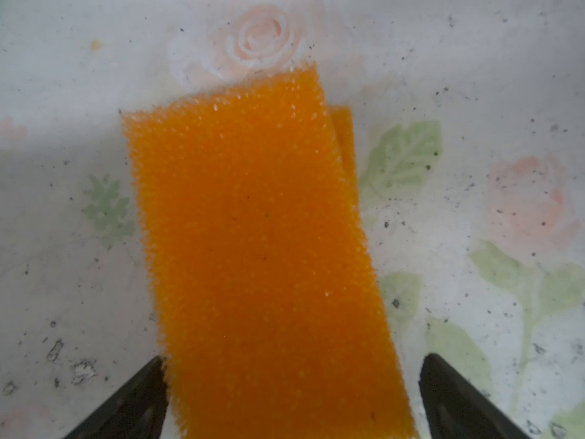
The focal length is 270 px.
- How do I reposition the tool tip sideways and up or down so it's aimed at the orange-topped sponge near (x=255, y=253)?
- left by 1.2 centimeters; up by 4.1 centimeters
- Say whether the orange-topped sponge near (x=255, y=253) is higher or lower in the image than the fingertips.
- higher
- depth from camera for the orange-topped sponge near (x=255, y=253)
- 8.4 centimeters
